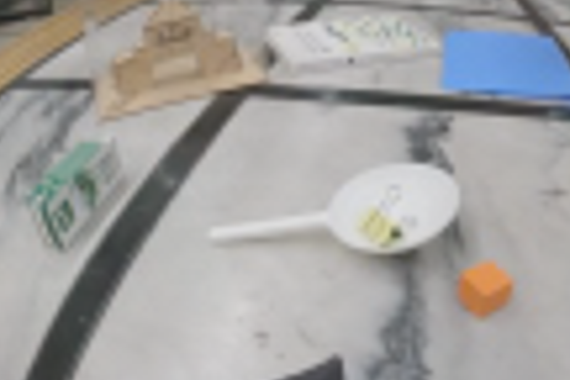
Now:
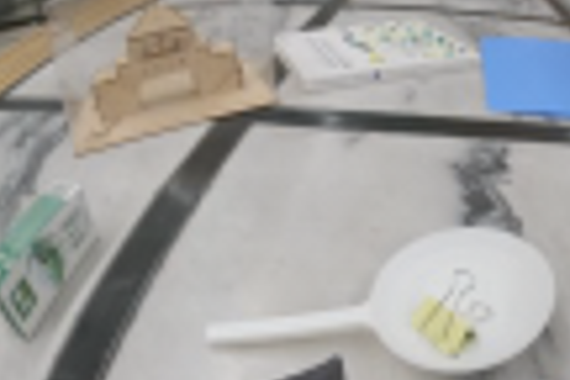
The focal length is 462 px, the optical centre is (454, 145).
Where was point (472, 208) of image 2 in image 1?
[415, 157]
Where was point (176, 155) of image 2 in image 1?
[186, 119]
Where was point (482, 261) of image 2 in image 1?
[413, 186]
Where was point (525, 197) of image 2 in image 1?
[460, 151]
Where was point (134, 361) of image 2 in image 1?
[151, 256]
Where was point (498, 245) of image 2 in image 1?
[431, 181]
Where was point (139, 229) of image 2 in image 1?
[156, 172]
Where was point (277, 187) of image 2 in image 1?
[265, 141]
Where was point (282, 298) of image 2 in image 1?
[265, 213]
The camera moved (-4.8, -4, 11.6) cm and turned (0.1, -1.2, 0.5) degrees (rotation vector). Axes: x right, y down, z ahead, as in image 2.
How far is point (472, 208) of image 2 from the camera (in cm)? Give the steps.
Match in image 1: (415, 157)
Lens distortion: small
With the camera's turn undone = (415, 157) rotated by (-0.1, 1.2, -0.5) degrees = (425, 158)
Parallax in y = 158 − 208 = -50 px
Pixels from centre = 158 − 145 = 13 px
Depth = (focal length × move down − pixels from centre × move ahead) / parallax = (462 × (-4) − 13 × 11.6) / (-50) = (-1848 − 150.8) / (-50) = -1998.8 / (-50) = 40.0 cm
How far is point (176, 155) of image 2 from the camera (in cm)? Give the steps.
Match in image 1: (186, 119)
Lens distortion: too large to triangulate
Estimated depth ≈ 43.0 cm
